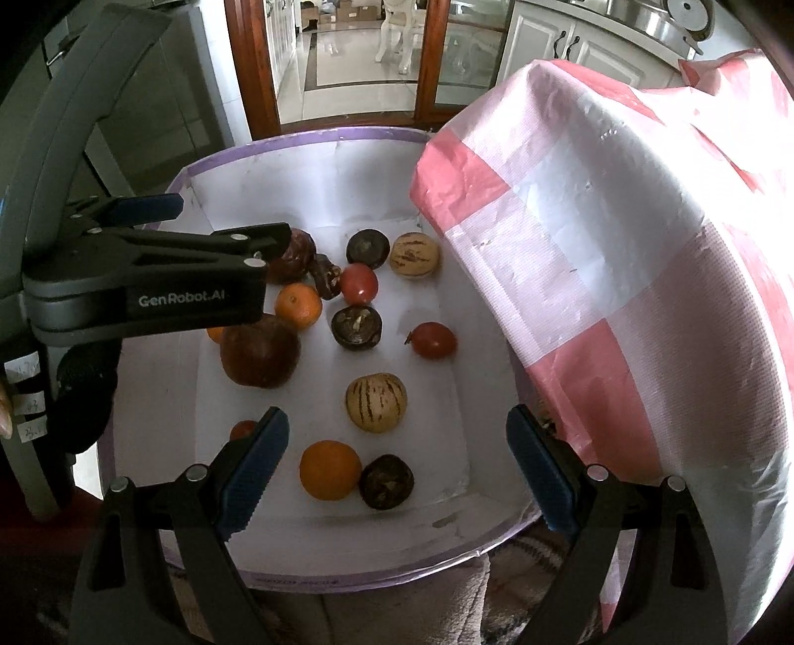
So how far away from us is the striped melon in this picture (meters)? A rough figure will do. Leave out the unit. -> 0.22
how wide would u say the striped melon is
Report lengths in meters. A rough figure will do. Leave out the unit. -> 0.05
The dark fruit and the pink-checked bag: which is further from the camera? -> dark fruit
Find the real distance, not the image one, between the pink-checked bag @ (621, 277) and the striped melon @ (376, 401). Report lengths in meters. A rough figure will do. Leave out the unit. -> 0.19
